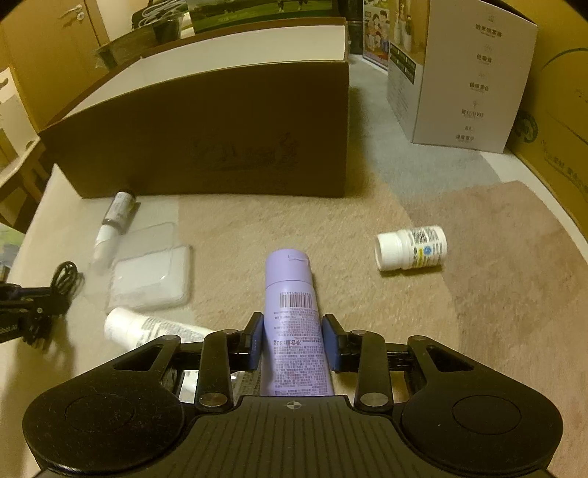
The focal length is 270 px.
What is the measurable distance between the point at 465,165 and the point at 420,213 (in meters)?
0.105

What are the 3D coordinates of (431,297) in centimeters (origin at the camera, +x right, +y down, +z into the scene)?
(9.6, 2.9, 17.0)

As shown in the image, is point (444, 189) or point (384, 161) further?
point (384, 161)

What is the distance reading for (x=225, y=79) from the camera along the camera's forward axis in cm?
14.9

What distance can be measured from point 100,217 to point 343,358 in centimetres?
29.9

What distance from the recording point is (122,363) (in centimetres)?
6.7

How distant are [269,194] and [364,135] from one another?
0.450 feet

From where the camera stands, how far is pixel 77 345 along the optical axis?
173 mm

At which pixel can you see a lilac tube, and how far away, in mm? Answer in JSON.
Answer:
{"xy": [294, 312], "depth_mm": 127}

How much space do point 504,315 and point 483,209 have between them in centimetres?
10.4

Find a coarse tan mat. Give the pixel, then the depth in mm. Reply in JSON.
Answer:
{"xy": [488, 293], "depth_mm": 163}

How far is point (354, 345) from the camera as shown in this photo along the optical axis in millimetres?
98

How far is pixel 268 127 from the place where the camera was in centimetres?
17.9

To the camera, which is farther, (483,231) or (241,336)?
(483,231)

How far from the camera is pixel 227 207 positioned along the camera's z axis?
0.779 ft

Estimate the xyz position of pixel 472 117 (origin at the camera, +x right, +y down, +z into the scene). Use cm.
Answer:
(19.6, -14.9, 22.4)

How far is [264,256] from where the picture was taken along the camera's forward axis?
0.203 metres

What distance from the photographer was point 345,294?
0.588 feet

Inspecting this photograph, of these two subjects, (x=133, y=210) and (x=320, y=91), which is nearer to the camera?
(x=320, y=91)
